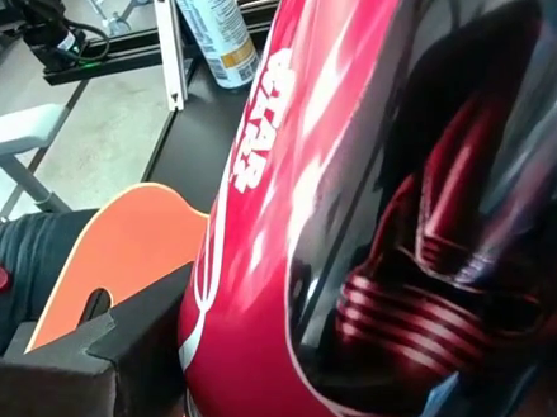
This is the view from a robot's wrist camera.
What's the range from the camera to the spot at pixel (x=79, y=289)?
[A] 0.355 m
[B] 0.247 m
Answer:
[B] 0.247 m
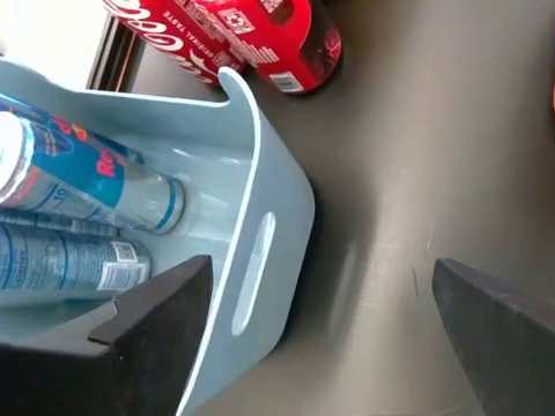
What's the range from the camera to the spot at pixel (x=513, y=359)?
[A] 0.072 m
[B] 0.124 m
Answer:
[A] 0.072 m
